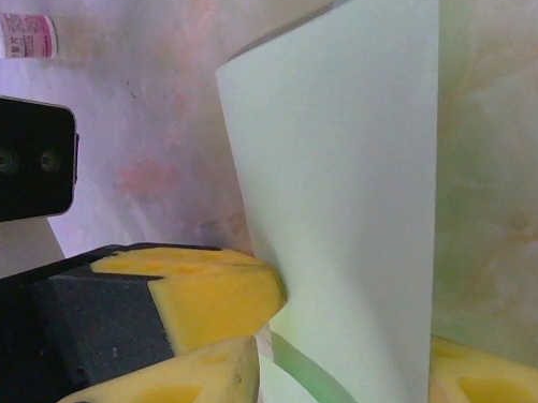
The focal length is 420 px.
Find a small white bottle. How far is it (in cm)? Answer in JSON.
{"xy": [23, 35], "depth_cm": 27.0}
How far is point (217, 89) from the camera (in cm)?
15.2
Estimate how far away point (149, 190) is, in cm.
22.2
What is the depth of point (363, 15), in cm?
9.9
